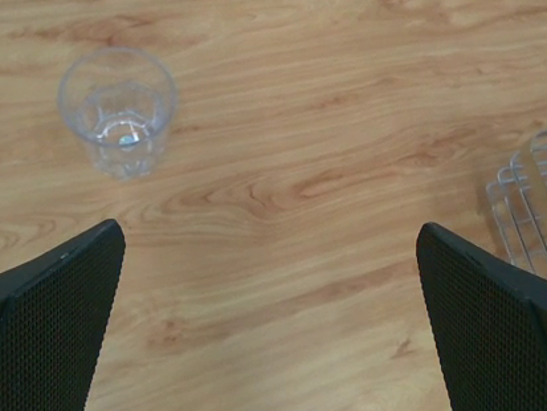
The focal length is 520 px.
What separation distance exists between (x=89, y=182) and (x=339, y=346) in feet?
0.821

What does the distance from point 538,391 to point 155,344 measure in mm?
359

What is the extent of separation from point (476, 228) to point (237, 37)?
0.299 meters

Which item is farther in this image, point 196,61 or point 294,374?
point 196,61

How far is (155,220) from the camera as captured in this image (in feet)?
1.437

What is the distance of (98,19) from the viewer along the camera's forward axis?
487 mm

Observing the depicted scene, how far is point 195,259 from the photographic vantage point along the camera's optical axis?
0.435 meters

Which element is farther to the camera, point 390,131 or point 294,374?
point 390,131

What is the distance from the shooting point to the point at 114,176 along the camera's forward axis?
1.443 feet

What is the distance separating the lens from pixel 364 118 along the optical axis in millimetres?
510

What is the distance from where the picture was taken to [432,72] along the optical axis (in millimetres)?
545

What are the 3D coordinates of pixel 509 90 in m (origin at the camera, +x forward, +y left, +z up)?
(0.557, -0.259, 0.126)

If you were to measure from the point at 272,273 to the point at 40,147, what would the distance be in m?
0.225

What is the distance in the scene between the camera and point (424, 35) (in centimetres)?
55.9

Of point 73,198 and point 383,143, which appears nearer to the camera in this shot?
point 73,198

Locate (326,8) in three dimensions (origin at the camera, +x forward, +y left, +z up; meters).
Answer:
(0.545, -0.057, 0.213)

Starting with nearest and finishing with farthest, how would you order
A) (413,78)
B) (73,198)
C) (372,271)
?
1. (73,198)
2. (372,271)
3. (413,78)

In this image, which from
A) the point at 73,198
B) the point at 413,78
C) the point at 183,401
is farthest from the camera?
the point at 413,78

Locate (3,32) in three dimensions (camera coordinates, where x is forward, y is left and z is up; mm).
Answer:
(464, 250, 160)

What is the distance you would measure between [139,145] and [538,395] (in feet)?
1.204

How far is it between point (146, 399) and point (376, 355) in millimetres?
187

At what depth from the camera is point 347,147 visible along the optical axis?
49.6cm

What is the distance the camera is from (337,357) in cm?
43.2
